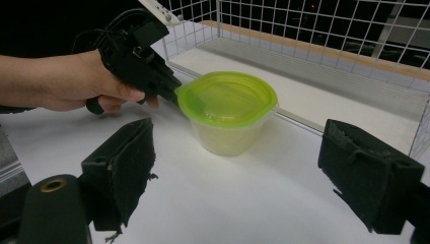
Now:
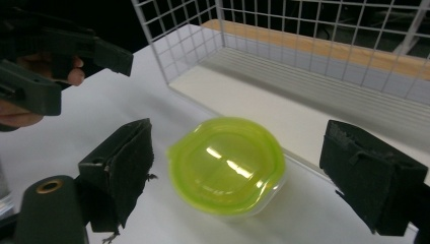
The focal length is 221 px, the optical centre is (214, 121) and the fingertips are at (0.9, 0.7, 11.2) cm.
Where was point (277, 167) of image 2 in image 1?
[270, 102]
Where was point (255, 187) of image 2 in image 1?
[252, 113]
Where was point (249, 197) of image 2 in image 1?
[247, 119]
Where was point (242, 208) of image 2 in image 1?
[242, 124]
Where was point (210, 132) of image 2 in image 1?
[213, 81]
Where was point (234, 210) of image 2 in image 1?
[235, 125]
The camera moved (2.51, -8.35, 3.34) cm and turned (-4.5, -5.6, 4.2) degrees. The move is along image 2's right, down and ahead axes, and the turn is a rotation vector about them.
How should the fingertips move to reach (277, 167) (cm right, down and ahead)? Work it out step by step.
Match in image 1: (270, 102)
Lens distortion: small
Without the rotation = (270, 102) rotated by (4.5, 5.6, -4.2) degrees = (292, 78)
Shift in y = 78 − 167 = -89 px
Pixels from centre = 78 − 121 = -43 px
Depth = (focal length × move down − pixels from centre × move ahead) ÷ shift = (221 × (-8.35) − (-43) × 3.34) ÷ (-89) = (-1845.35 − (-143.62)) ÷ (-89) = -1701.73 ÷ (-89) = 19.1 cm
Right of the camera = (x − centre x) × depth ÷ focal length = (277 − 214) × 19.1 ÷ 221 = 5.4 cm
Down from the camera = (y − centre y) × depth ÷ focal length = (167 − 121) × 19.1 ÷ 221 = 4.0 cm
From the fingertips = (right, down, depth) − fingertips = (5.4, 4.0, 19.1) − (0.9, 0.7, 11.2) = (4.5, 3.3, 7.9) cm
Is that point where the fingertips would close? no
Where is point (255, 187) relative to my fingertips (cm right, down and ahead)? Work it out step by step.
Match in image 1: (252, 113)
Lens distortion: small
Without the rotation = (252, 113) rotated by (4.5, 5.6, -4.2) degrees = (274, 92)
Shift in y = 92 − 187 = -95 px
Pixels from centre = 92 − 121 = -29 px
Depth = (focal length × move down − pixels from centre × move ahead) ÷ shift = (221 × (-8.35) − (-29) × 3.34) ÷ (-95) = (-1845.35 − (-96.86)) ÷ (-95) = -1748.49 ÷ (-95) = 18.4 cm
Right of the camera = (x − centre x) × depth ÷ focal length = (255 − 214) × 18.4 ÷ 221 = 3.4 cm
Down from the camera = (y − centre y) × depth ÷ focal length = (187 − 121) × 18.4 ÷ 221 = 5.5 cm
From the fingertips = (right, down, depth) − fingertips = (3.4, 5.5, 18.4) − (0.9, 0.7, 11.2) = (2.5, 4.8, 7.2) cm
Is that point where the fingertips would close? no
